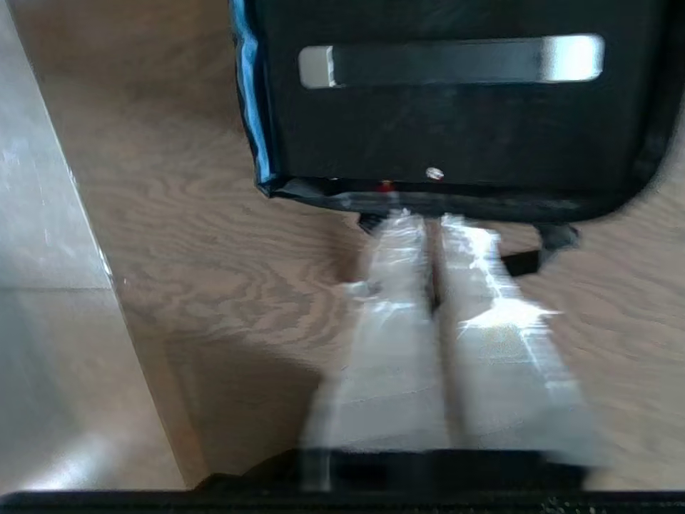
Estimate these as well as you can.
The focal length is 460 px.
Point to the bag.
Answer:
x=650, y=142
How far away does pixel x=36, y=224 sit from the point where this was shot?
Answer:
76.2 centimeters
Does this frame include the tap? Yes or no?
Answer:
no
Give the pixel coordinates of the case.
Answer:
x=451, y=128
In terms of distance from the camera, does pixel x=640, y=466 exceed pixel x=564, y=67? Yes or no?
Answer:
yes
